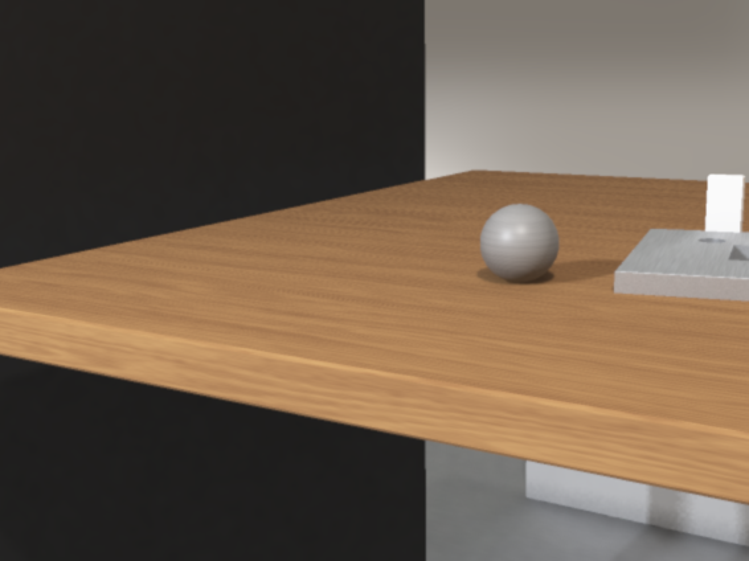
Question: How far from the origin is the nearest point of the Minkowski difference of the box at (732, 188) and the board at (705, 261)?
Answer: 0.011m

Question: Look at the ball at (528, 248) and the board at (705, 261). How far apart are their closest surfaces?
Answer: 0.039m

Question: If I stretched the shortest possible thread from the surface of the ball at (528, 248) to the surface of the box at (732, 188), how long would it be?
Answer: 0.175m

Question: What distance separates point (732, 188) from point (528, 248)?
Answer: 0.221m

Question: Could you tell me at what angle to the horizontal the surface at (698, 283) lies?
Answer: 89 deg

